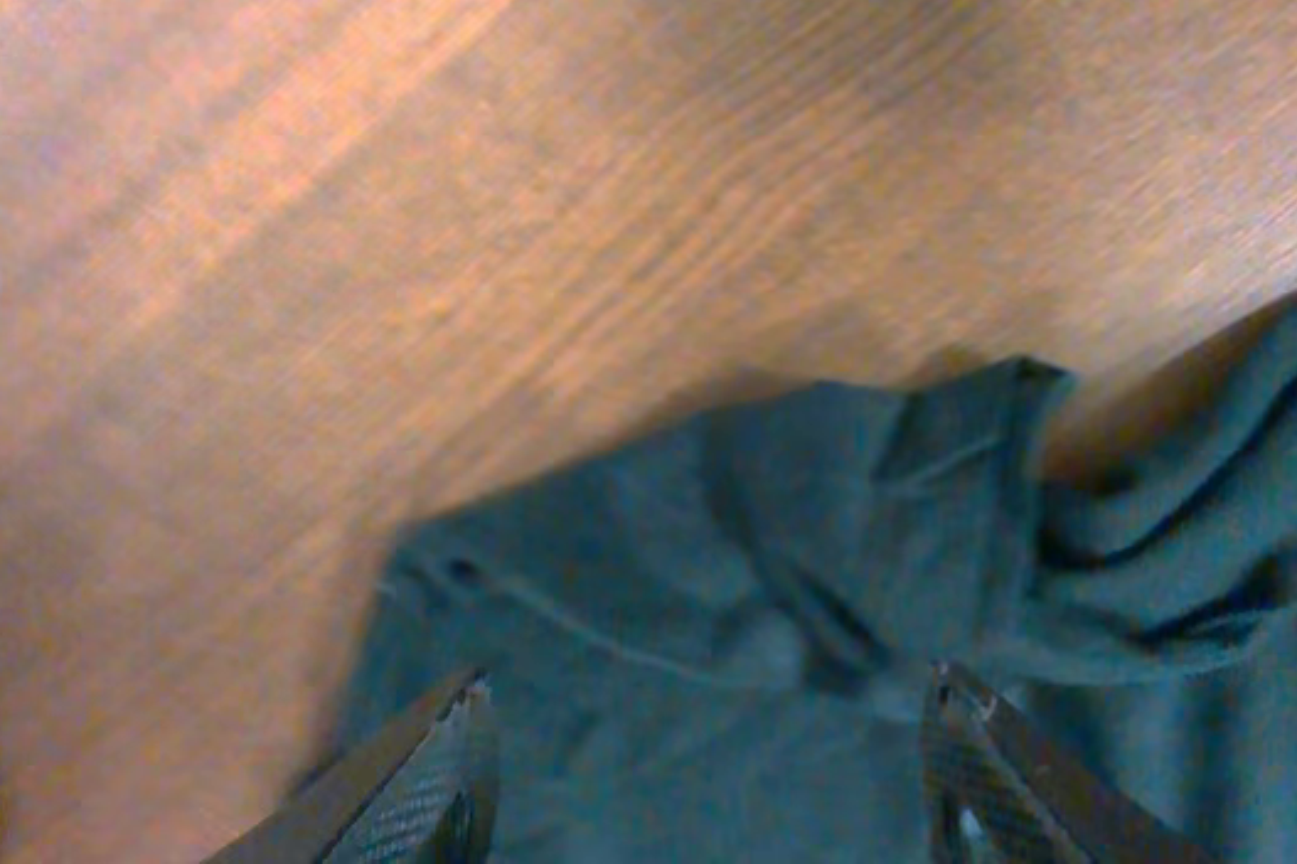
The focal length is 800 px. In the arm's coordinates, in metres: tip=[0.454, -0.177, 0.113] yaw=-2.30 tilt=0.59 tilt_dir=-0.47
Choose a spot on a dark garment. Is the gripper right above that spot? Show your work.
Dark garment: pixel (707, 594)
Going straight down, the gripper lands at: (781, 605)
Gap right in the image ~ -0.019 m
Gap up in the image ~ 0.002 m
Image right, in the arm's axes = (cos(yaw), sin(yaw)) = (cos(-2.30), sin(-2.30)) = (-0.666, -0.746)
Image up, in the arm's axes = (-sin(yaw), cos(yaw)) = (0.746, -0.666)
Move = gap right * image right + gap up * image up = -0.019 * (-0.666, -0.746) + 0.002 * (0.746, -0.666) = (0.014, 0.013) m
Goal = tip + move = (0.454, -0.177) + (0.014, 0.013) = (0.468, -0.164) m
Length of the move = sqrt(0.014**2 + 0.013**2) = 0.019 m
Lined up (within 0.02 m)? 0.019 < 0.02, so yes
